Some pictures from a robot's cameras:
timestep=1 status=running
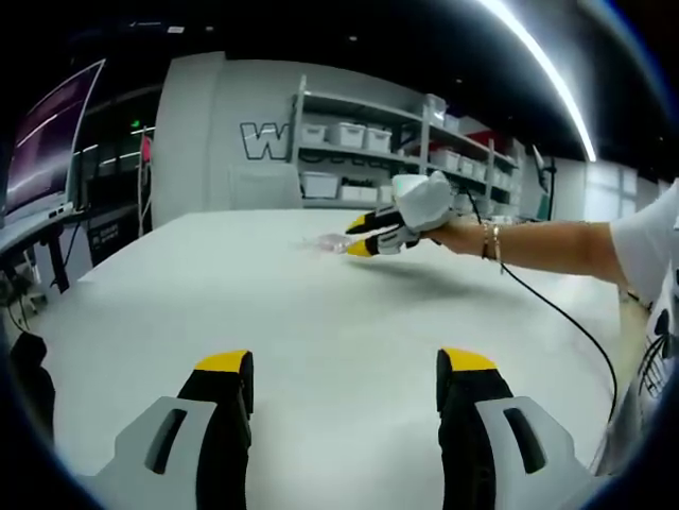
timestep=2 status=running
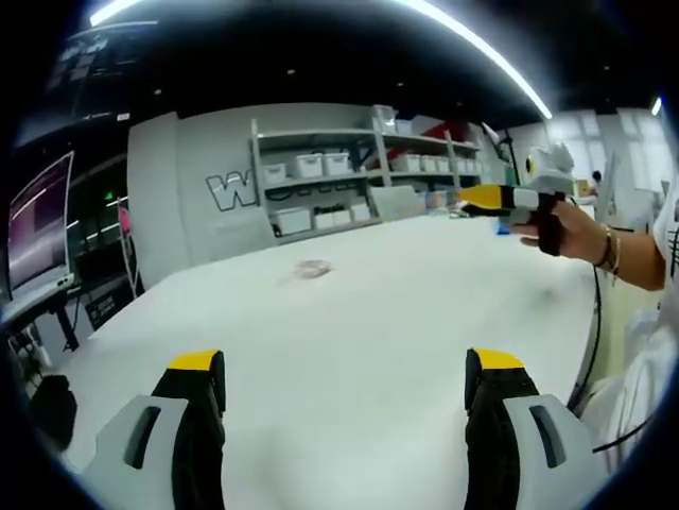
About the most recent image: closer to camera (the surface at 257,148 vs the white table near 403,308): The white table near 403,308
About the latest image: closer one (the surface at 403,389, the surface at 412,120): The surface at 403,389
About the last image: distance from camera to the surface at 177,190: 2293 mm
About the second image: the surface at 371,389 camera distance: 161 mm
